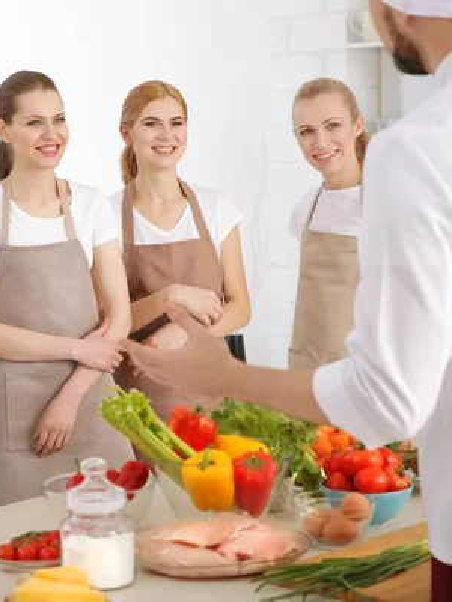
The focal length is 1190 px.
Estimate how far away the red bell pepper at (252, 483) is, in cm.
199.2
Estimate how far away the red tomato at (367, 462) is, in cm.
209.4
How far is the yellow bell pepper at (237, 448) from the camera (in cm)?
209.2
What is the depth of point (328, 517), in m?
2.02
